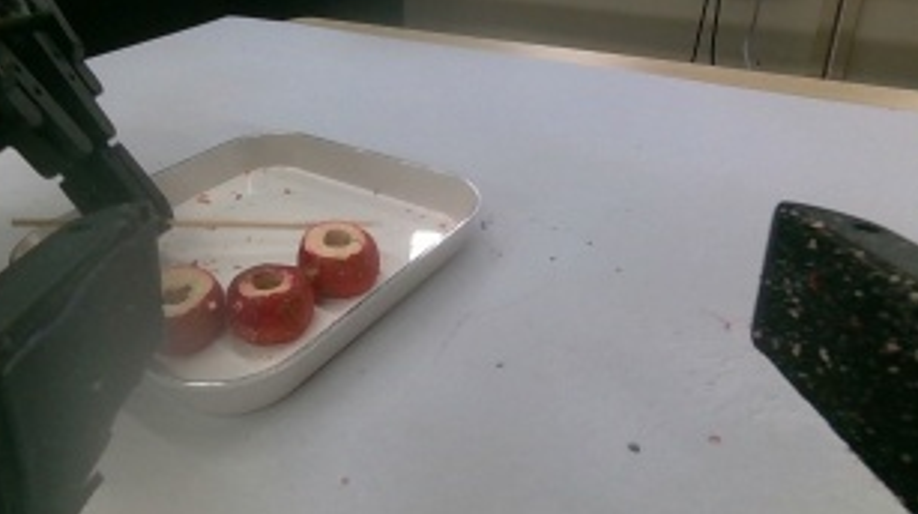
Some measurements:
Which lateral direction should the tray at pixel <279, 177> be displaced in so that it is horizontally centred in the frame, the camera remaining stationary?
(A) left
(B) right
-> B
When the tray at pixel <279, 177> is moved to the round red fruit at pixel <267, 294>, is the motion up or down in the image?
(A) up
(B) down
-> B
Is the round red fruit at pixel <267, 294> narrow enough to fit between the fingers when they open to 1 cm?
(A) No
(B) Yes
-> A
